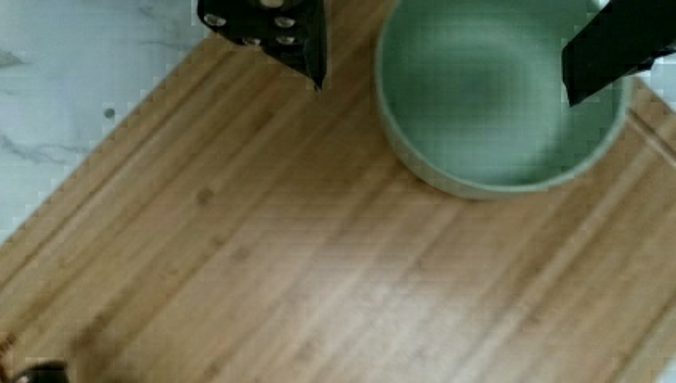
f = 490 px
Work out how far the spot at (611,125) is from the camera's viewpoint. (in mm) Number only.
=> 215
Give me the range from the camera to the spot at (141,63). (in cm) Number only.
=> 30.4
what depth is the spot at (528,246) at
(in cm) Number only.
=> 26.1
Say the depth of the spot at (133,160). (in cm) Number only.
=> 27.4
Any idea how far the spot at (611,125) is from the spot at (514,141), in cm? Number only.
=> 5.7
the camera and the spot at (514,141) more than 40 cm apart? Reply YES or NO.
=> NO
